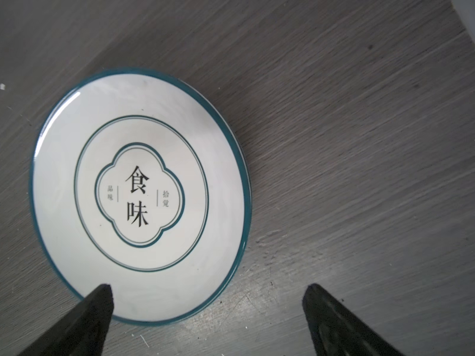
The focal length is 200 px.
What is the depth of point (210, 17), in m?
0.18
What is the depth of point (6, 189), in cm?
25.2
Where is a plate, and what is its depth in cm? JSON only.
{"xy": [140, 194], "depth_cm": 18.5}
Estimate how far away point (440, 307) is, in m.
0.17
